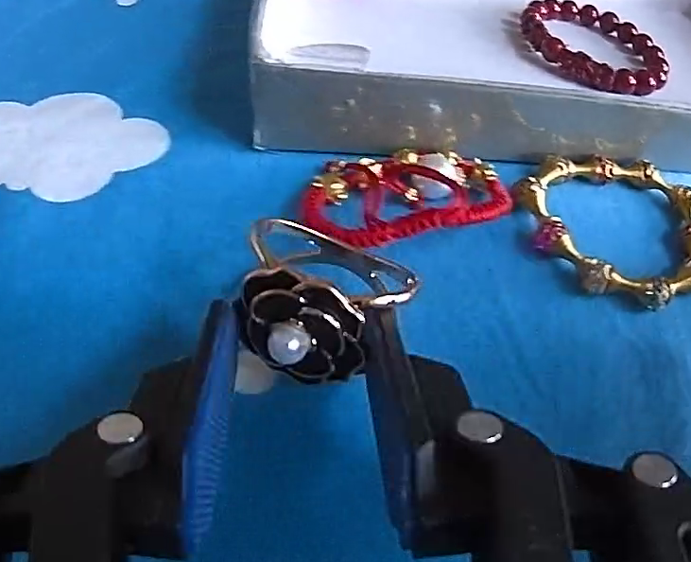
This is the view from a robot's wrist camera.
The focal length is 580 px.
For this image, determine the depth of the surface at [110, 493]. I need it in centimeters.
~6.8 centimeters

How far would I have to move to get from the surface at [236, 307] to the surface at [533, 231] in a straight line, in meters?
~0.099 meters

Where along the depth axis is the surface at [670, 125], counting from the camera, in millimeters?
~182 millimeters

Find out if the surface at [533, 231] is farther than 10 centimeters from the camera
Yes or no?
Yes

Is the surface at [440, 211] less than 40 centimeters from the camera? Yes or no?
Yes

